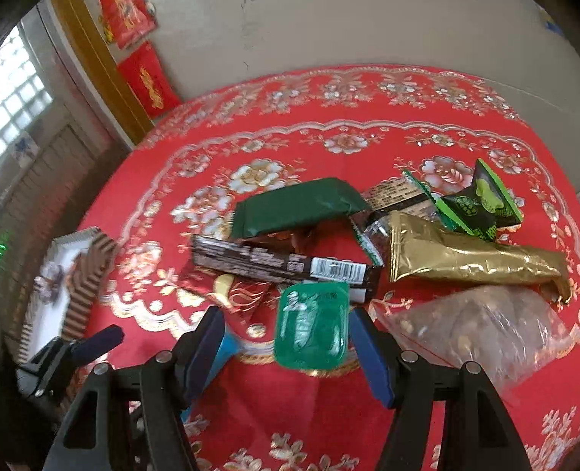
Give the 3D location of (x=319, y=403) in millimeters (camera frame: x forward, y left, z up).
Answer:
(113, -18, -100)

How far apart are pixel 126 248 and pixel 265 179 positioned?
19.4cm

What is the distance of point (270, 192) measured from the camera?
182 millimetres

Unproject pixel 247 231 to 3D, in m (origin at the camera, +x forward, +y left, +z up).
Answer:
(0.154, 0.028, 0.003)

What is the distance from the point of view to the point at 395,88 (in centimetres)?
31.2

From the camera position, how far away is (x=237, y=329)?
0.154 m

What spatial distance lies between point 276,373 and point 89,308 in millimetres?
250

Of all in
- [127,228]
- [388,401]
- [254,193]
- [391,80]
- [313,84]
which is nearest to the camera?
[388,401]

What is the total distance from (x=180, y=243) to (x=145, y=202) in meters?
0.132

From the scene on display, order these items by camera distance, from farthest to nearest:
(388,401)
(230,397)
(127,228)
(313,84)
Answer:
(313,84)
(127,228)
(230,397)
(388,401)

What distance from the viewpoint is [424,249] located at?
121mm

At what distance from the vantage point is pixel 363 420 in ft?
0.329

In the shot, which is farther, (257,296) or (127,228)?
(127,228)

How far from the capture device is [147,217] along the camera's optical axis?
0.866ft

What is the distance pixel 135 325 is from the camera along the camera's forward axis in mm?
175

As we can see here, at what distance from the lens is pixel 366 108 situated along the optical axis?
283 mm

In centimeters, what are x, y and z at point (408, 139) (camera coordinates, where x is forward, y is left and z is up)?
(22.7, -13.4, 11.1)

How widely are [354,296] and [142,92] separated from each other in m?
0.836

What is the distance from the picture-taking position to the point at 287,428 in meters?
0.107

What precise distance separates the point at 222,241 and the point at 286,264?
0.055m

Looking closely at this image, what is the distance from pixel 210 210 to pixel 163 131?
387 millimetres

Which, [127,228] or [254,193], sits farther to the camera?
[127,228]

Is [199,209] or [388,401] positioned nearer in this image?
[388,401]
